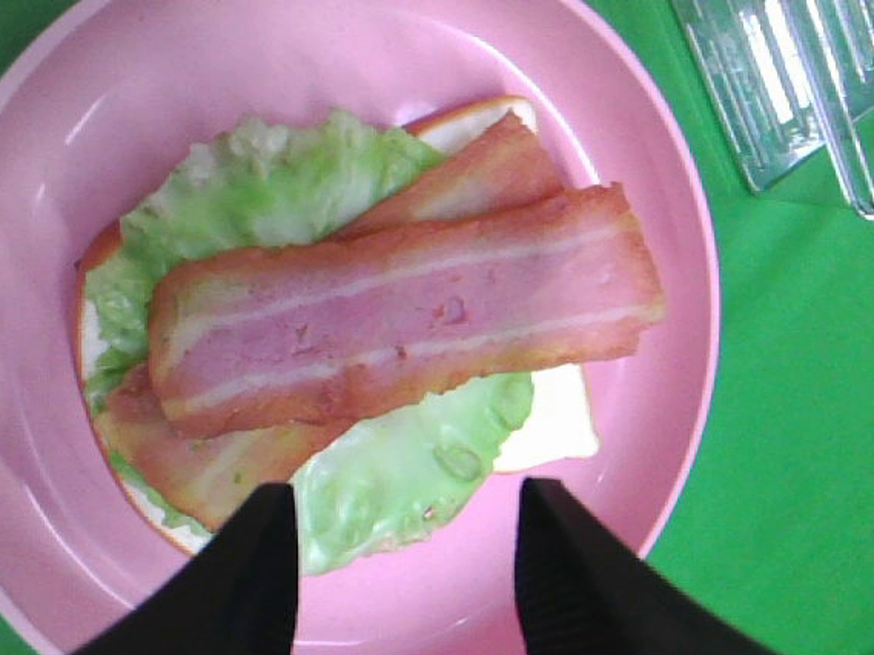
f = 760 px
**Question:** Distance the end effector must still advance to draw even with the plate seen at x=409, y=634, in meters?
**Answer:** It's 0.077 m.

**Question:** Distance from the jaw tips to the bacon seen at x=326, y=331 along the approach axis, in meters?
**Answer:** 0.069 m ahead.

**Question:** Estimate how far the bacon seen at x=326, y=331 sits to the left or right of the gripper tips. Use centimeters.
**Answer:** Just about 1.8 cm left.

